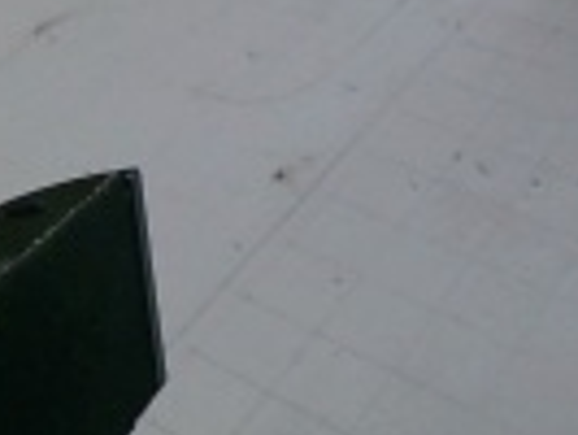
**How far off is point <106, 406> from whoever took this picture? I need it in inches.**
Somewhere near 3.7 in.

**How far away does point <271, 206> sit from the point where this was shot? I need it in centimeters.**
It's roughly 27.8 cm from the lens.

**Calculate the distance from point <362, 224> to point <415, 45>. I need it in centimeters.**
That's roughly 7.9 cm.

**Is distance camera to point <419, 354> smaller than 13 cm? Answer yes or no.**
no

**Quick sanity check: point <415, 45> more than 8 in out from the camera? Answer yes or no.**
yes

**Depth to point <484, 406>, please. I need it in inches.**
Roughly 8.8 in from the viewpoint.

